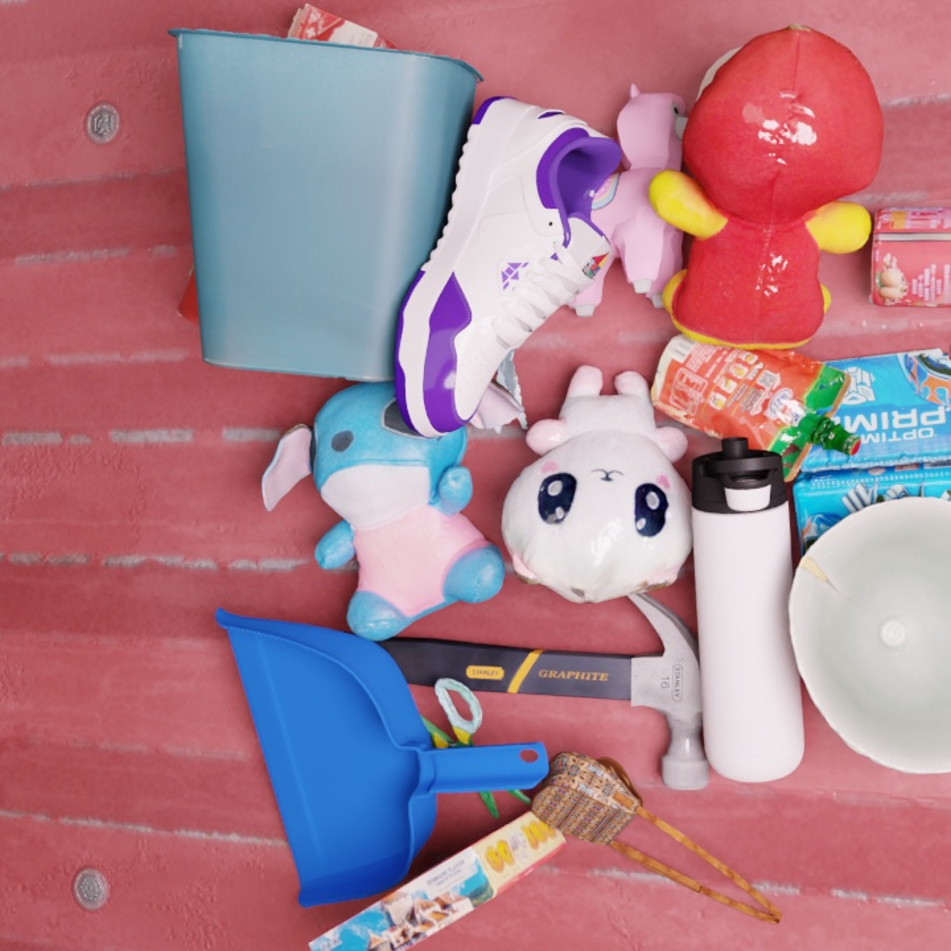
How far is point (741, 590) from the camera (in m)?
0.768
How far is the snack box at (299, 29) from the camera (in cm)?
98.0
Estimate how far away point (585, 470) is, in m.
0.818
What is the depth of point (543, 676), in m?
0.898
